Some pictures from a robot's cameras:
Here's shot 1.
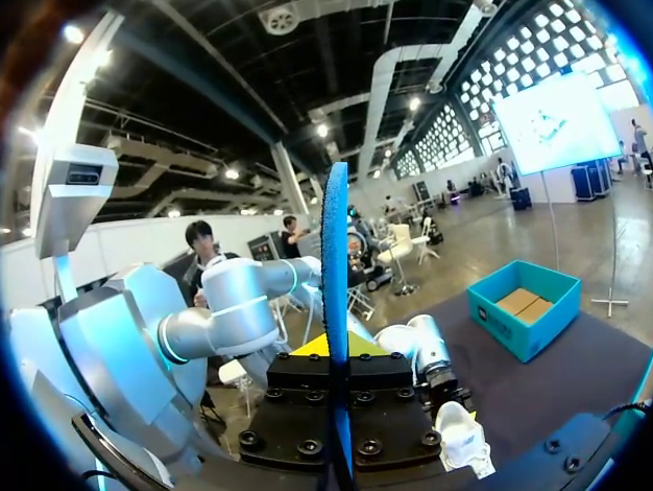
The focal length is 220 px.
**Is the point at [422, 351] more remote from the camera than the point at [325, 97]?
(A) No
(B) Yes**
(A)

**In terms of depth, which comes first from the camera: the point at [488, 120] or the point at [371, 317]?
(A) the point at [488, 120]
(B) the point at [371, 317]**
(B)

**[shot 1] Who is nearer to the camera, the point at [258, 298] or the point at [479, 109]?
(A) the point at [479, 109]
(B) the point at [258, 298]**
(B)

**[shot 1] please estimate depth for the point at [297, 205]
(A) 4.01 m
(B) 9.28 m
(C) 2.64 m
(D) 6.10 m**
(D)

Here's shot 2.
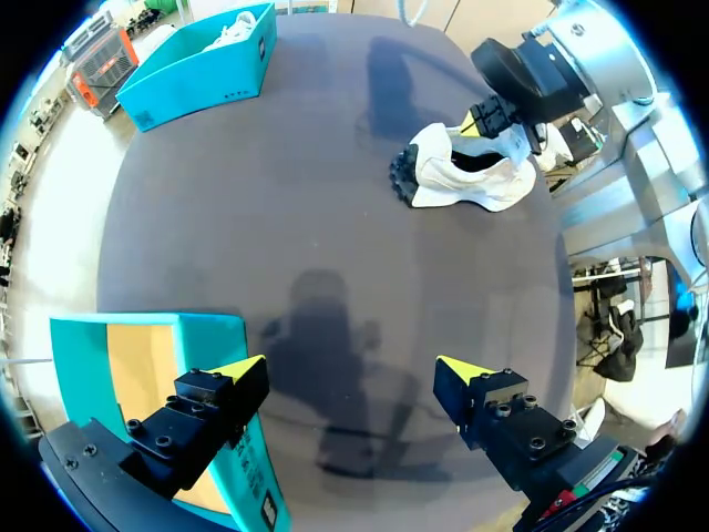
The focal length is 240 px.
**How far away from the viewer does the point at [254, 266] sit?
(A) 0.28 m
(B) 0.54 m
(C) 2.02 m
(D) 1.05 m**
(A)

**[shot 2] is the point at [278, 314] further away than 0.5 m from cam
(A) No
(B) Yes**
(A)

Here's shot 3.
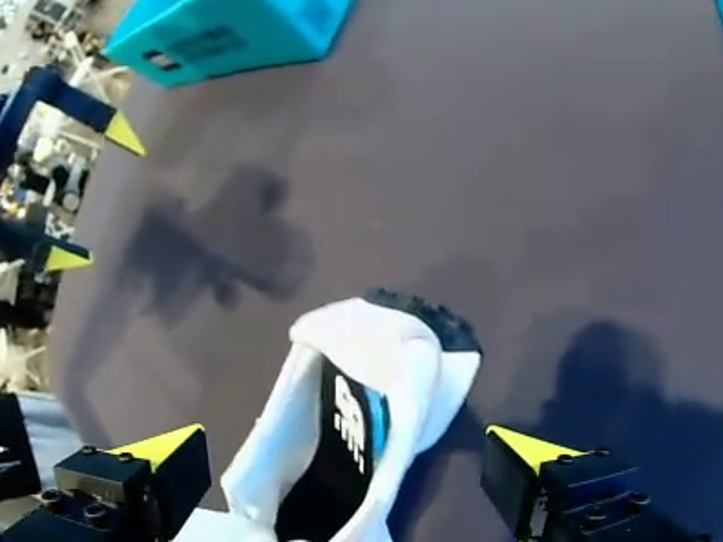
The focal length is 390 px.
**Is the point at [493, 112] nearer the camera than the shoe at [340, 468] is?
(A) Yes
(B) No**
(B)

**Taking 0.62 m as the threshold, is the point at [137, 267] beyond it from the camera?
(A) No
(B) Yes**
(A)

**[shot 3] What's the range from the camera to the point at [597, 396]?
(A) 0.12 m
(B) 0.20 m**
(B)

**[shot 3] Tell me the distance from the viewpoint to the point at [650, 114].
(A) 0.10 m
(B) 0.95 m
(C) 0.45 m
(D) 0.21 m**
(D)

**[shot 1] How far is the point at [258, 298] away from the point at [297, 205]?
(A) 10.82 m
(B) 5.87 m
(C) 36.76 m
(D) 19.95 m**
(B)

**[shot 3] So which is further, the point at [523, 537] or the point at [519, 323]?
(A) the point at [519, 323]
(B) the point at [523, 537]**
(A)

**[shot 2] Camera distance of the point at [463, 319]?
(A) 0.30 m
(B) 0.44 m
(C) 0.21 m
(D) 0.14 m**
(A)

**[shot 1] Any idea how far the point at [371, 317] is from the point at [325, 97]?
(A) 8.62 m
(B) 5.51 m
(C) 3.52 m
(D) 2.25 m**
(B)

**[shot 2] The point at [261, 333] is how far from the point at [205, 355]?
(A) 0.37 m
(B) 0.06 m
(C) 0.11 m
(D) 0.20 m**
(C)

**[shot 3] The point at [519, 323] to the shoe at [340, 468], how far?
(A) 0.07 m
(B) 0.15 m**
(B)

